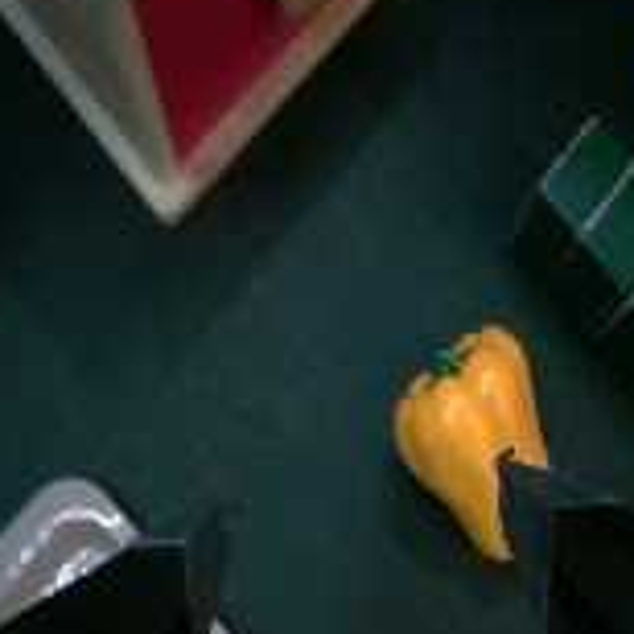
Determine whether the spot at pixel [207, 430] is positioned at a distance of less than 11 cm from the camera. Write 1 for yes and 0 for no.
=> 0
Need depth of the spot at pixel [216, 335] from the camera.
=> 26.3 cm
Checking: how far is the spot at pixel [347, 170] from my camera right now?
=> 28.2 cm
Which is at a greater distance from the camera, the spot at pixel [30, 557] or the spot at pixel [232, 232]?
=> the spot at pixel [232, 232]
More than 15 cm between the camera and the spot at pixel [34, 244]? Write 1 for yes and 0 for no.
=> 1
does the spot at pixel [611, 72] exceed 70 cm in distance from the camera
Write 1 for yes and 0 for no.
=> 0
